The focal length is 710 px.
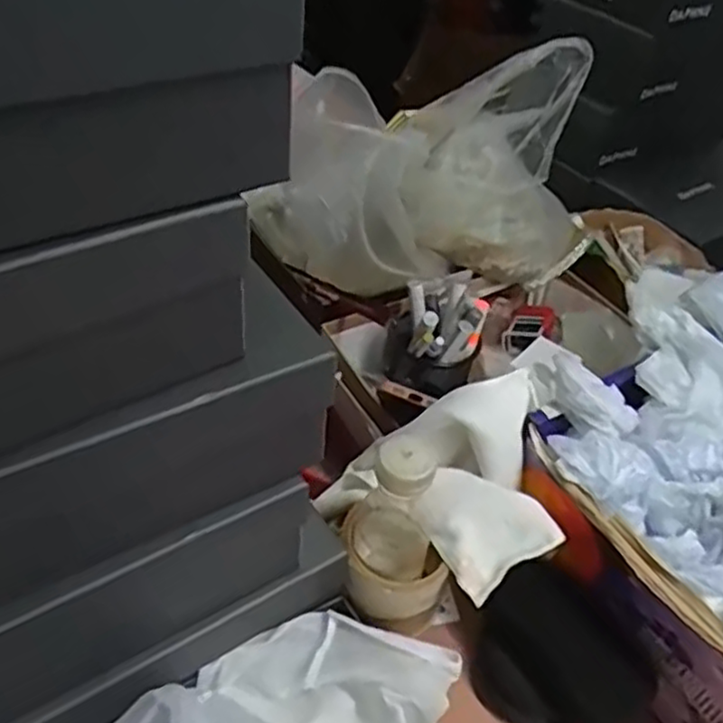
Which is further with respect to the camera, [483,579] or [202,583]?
[483,579]

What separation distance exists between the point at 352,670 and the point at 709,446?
315 millimetres

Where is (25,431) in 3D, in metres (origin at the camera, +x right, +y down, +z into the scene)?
(-0.148, 0.031, 0.314)

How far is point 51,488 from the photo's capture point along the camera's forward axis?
0.327m

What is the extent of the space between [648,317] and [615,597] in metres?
0.240

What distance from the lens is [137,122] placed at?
260 mm

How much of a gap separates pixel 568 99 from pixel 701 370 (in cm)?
28.9

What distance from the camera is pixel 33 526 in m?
0.335

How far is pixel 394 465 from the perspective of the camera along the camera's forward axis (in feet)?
1.549

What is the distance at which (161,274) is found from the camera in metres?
0.311

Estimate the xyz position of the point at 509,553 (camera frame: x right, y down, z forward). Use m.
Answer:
(0.108, 0.140, 0.521)

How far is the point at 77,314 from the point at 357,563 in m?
0.311

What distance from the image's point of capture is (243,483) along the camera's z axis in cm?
41.7

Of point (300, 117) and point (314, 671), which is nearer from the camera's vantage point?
point (314, 671)

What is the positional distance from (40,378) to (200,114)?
5.02 inches

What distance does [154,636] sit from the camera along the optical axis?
1.483ft

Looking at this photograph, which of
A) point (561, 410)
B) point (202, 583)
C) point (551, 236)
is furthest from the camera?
point (551, 236)

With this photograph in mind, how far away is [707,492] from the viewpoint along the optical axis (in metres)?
0.541

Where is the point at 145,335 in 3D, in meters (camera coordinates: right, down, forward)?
(-0.098, -0.012, 0.325)

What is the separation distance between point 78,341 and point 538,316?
58.5 cm

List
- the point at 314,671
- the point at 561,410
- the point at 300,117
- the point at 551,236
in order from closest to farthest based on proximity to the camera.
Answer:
1. the point at 314,671
2. the point at 561,410
3. the point at 300,117
4. the point at 551,236

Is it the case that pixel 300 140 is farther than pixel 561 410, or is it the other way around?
pixel 300 140

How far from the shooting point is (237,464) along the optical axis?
395 millimetres
